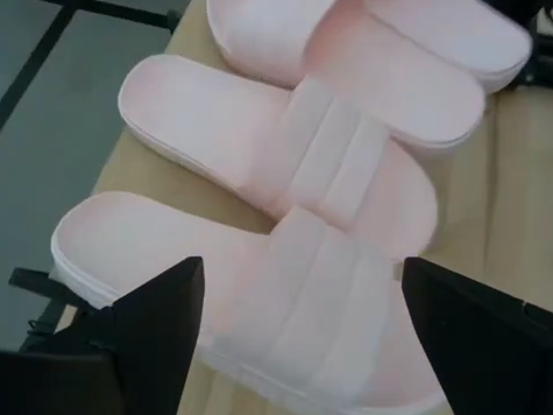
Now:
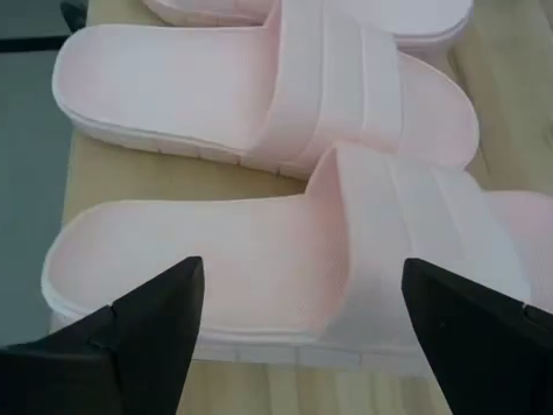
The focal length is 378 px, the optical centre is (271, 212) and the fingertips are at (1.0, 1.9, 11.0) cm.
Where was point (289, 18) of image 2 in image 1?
[302, 94]
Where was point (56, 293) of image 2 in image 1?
[60, 250]
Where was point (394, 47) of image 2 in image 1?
[384, 142]
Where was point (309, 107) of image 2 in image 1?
[286, 171]
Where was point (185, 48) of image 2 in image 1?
[225, 92]
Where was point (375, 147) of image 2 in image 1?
[327, 219]
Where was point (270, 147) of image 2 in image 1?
[252, 190]
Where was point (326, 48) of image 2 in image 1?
[320, 129]
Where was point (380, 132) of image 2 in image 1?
[336, 208]
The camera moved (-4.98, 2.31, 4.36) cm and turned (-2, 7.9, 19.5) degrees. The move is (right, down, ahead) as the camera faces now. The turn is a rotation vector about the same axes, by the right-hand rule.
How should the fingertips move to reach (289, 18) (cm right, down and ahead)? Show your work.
Same point in image 1: (302, 94)
Lens distortion: small
With the camera's turn undone = (302, 94) rotated by (2, -7.9, -19.5) degrees = (207, 84)
Shift in x = 207 - 289 = -82 px
Pixels from centre = 207 - 271 = -64 px
Depth = (focal length * move right - pixels from centre * move ahead) / shift = (378 * (-4.98) - (-64) * 4.36) / (-82) = (-1882.44 - (-279.04)) / (-82) = -1603.4 / (-82) = 19.6 cm
Right of the camera = (x - centre x) * depth / focal length = (289 - 271) * 19.6 / 378 = 0.9 cm
Down from the camera = (y - centre y) * depth / focal length = (18 - 212) * 19.6 / 378 = -10.1 cm
From the fingertips = (right, down, depth) - fingertips = (0.9, -10.1, 19.6) - (1.0, 1.9, 11.0) = (-0.1, -12.0, 8.6) cm
Would the fingertips close on that exact spot? no
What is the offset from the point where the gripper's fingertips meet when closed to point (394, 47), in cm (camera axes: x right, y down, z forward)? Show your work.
Same point in image 1: (384, 142)
Lens distortion: small
With the camera's turn undone = (384, 142) rotated by (2, -7.9, -19.5) degrees = (300, 106)
Shift in x = 300 - 394 = -94 px
Pixels from centre = 300 - 271 = 29 px
Depth = (focal length * move right - pixels from centre * move ahead) / shift = (378 * (-4.98) - 29 * 4.36) / (-94) = (-1882.44 - 126.44) / (-94) = -2008.88 / (-94) = 21.4 cm
Right of the camera = (x - centre x) * depth / focal length = (394 - 271) * 21.4 / 378 = 7.0 cm
Down from the camera = (y - centre y) * depth / focal length = (47 - 212) * 21.4 / 378 = -9.3 cm
From the fingertips = (right, down, depth) - fingertips = (7.0, -9.3, 21.4) - (1.0, 1.9, 11.0) = (6.0, -11.2, 10.4) cm
Would the fingertips close on that exact spot? no
